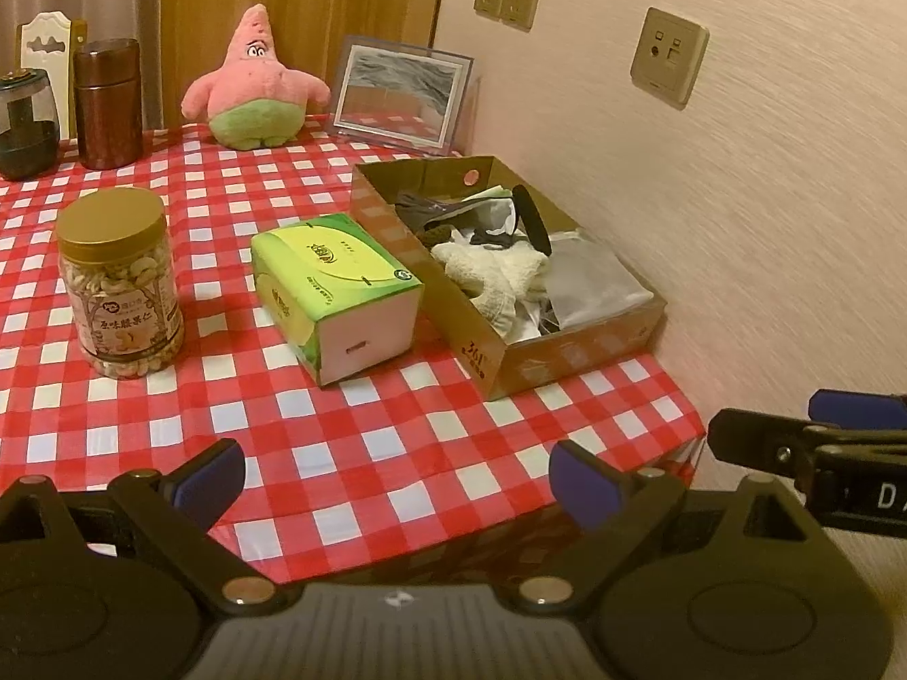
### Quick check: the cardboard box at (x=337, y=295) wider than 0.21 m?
Nope.

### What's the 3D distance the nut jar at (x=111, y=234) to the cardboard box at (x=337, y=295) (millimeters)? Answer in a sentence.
Taking depth into account, the nut jar at (x=111, y=234) and the cardboard box at (x=337, y=295) are 178 mm apart.

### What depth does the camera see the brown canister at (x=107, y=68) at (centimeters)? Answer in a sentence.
The brown canister at (x=107, y=68) sits 58.4 cm from the camera.

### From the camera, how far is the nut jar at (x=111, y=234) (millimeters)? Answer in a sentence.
In camera coordinates, the nut jar at (x=111, y=234) has a depth of 326 mm.

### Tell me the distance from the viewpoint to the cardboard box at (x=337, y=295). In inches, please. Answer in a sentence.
The distance between the lens and the cardboard box at (x=337, y=295) is 14.8 in.

